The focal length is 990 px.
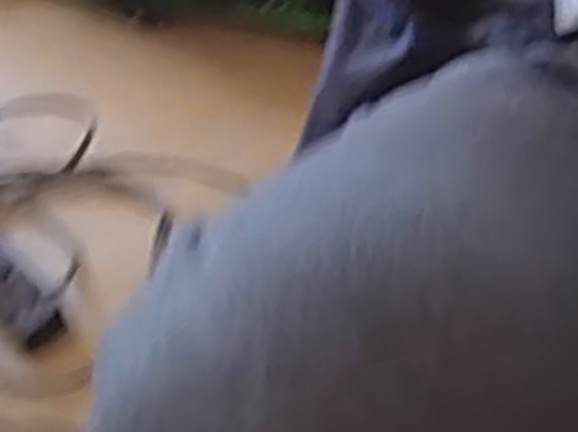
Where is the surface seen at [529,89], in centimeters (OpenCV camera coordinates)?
(9.7, -5.1, 39.8)

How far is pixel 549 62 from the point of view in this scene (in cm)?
41.3

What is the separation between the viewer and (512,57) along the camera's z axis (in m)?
0.418

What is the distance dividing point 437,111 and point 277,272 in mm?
149

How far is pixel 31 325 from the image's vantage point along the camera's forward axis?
67.2cm

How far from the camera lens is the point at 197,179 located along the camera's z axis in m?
0.733

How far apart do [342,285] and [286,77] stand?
1.948 ft

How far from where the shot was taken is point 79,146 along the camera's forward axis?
767mm

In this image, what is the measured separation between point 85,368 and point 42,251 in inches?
3.98

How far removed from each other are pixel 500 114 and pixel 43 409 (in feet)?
1.278

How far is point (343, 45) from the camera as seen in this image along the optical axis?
48.1 cm

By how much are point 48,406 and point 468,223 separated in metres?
0.422

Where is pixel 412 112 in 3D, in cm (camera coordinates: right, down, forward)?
(4.8, -4.0, 38.3)

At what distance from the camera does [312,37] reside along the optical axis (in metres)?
0.861

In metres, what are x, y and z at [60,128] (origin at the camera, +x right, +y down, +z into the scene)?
(-0.182, -0.070, 0.791)

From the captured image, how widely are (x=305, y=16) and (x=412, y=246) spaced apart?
61.7 centimetres

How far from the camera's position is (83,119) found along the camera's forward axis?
2.605ft

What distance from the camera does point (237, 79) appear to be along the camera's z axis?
2.735 ft
